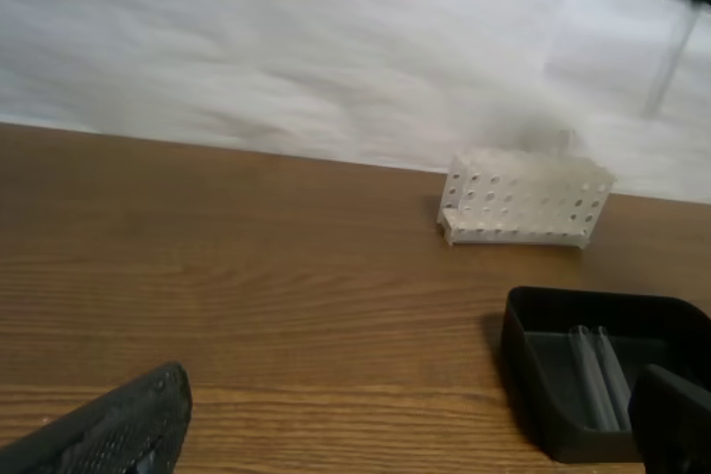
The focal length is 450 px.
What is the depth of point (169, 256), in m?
0.397
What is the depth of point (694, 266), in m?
0.564
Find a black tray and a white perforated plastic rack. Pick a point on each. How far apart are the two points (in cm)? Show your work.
Black tray: at (662, 333), depth ≈ 40.6 cm
White perforated plastic rack: at (523, 196), depth ≈ 49.2 cm
Offset across the image ≈ 16.6 cm
Depth offset = 49.2 - 40.6 = 8.6 cm
Distance = sqrt(offset across the image^2 + depth offset^2) = sqrt(16.6^2 + 8.6^2) = 18.7 cm
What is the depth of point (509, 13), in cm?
56.0
